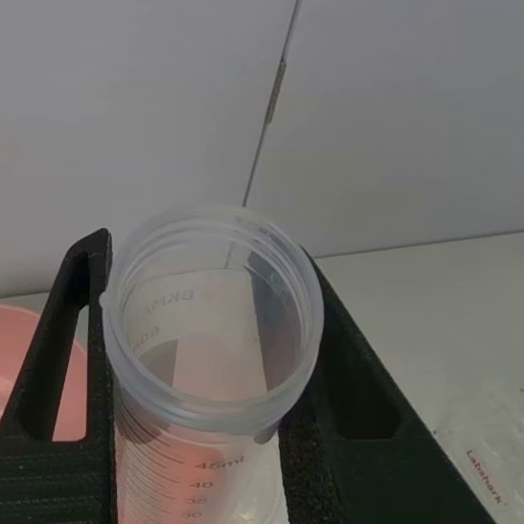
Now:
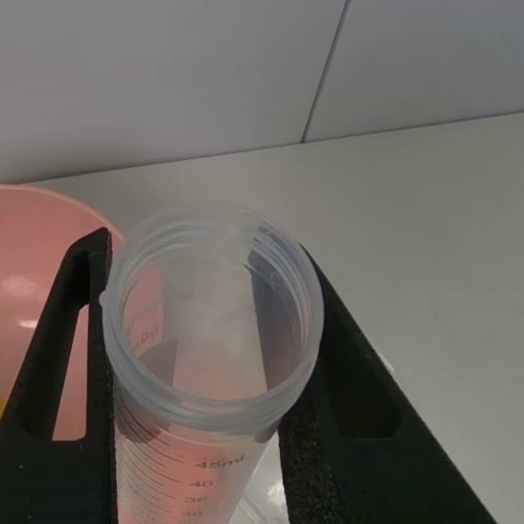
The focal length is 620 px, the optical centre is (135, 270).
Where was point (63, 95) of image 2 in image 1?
[38, 233]
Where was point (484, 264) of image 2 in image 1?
hidden
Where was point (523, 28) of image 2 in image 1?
[388, 189]
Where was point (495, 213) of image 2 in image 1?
[376, 328]
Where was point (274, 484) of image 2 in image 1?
out of view
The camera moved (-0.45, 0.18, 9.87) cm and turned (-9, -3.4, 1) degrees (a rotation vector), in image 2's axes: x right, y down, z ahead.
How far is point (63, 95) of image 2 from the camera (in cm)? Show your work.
Match in image 1: (38, 233)
Lens distortion: small
Corrected for the turn = (38, 233) rotated by (9, 3.4, -1) degrees = (72, 136)
Parallax in y = 136 - 95 = 41 px
Pixels from centre = 136 - 270 = -134 px
Depth = (focal length × move down - pixels from centre × move ahead) / parallax = (620 × 0.18 - (-134) × 9.87) / 41 = (111.6 - (-1322.58)) / 41 = 1434.18 / 41 = 35.0 cm
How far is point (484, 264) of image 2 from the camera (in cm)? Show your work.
Match in image 1: hidden, so can't triangulate
Depth ≈ 37.8 cm
